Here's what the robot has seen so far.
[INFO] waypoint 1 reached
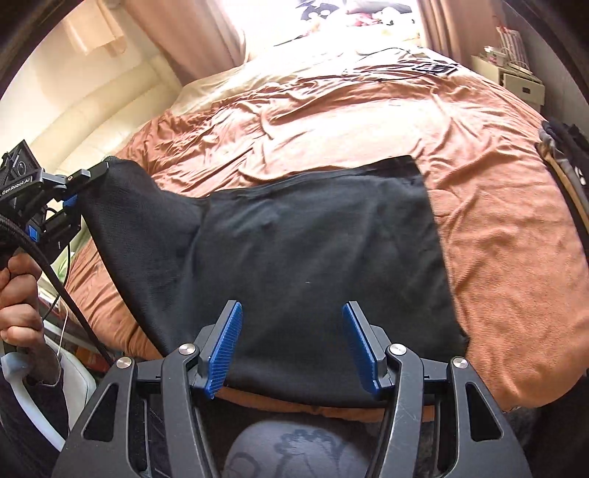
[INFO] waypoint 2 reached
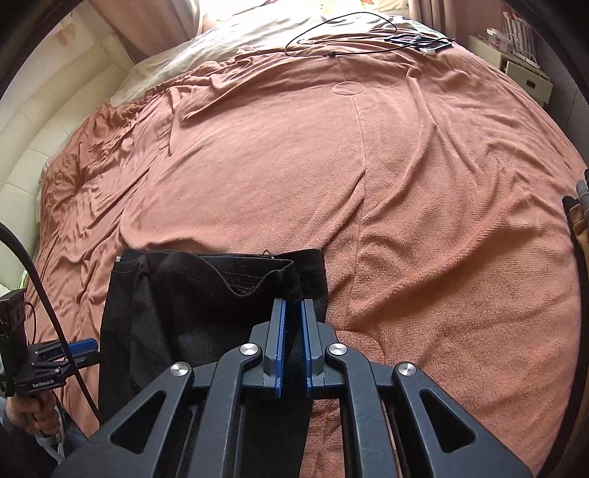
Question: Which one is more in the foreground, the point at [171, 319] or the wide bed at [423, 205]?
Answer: the point at [171, 319]

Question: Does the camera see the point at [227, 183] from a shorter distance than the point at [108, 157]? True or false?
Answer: true

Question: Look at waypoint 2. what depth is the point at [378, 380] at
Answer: ~63 mm

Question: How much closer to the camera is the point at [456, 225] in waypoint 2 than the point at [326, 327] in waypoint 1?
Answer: 53 mm

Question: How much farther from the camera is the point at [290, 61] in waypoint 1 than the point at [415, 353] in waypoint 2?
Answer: 721 mm

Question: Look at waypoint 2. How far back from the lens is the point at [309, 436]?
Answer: ~122 mm

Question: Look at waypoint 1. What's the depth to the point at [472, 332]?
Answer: ~159 mm

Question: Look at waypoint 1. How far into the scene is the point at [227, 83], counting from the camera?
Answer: ~901 mm

